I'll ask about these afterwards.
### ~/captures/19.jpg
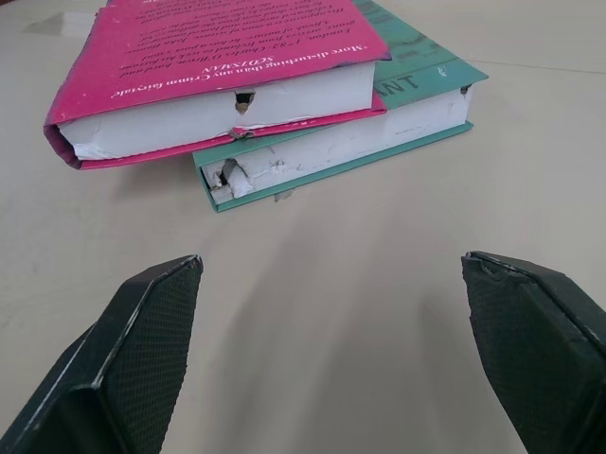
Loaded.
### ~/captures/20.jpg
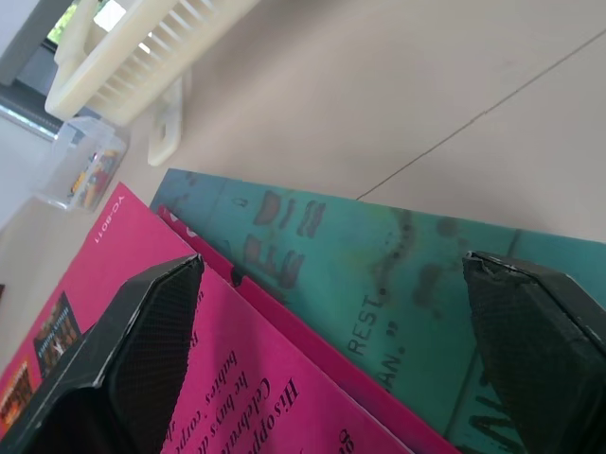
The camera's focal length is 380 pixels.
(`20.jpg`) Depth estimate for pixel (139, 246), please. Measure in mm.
164 millimeters.
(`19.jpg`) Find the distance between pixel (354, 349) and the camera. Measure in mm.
127 millimeters.
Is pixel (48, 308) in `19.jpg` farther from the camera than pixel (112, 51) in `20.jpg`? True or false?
False.
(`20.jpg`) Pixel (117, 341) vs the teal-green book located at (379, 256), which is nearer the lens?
Pixel (117, 341).
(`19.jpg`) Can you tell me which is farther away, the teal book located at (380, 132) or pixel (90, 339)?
The teal book located at (380, 132).
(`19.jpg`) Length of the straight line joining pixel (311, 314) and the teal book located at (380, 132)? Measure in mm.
106 millimeters.
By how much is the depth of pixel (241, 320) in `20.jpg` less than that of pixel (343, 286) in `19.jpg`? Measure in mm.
37 millimeters.
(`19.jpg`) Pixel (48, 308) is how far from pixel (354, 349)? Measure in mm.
128 millimeters.
